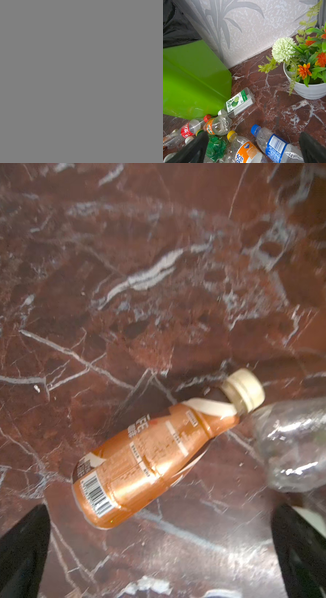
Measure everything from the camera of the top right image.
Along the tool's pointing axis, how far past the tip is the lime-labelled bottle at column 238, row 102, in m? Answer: 0.231 meters
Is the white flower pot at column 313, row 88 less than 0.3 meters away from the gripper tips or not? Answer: yes
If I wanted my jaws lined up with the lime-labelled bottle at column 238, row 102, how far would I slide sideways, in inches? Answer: 2.1 inches to the left
